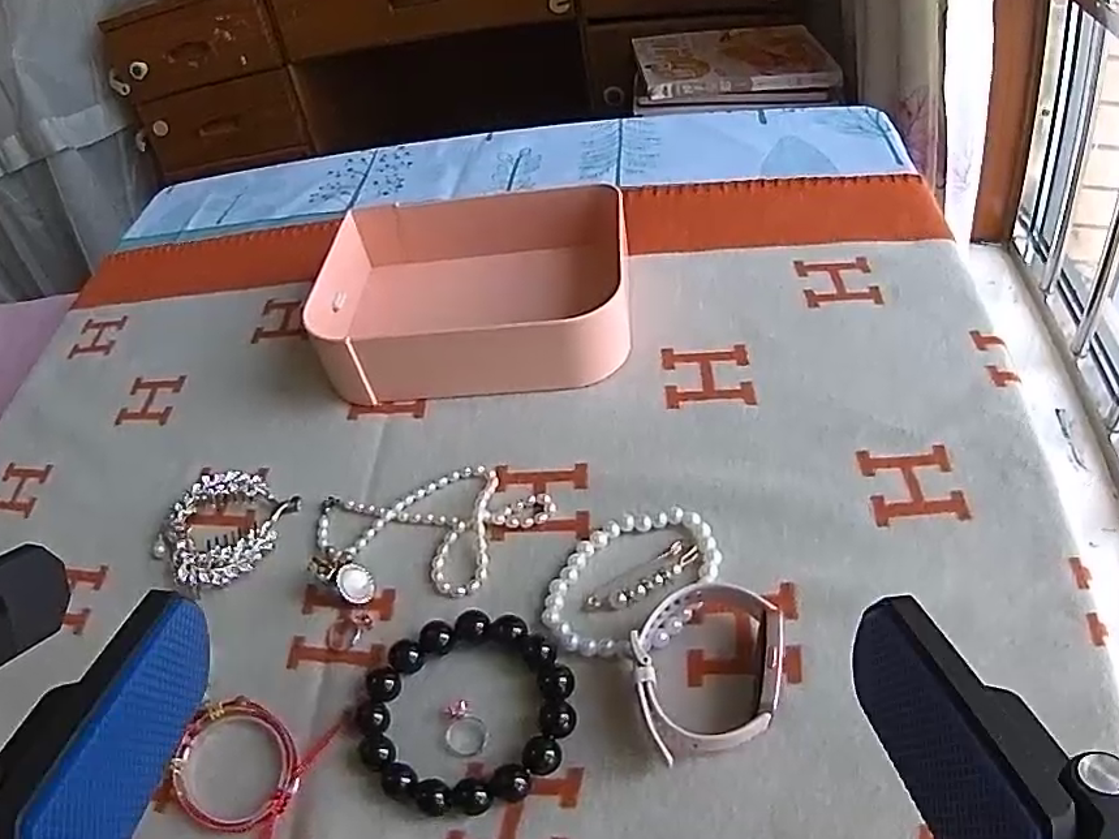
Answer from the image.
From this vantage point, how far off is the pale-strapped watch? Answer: ~12.8 in.
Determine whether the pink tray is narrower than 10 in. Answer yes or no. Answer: Yes.
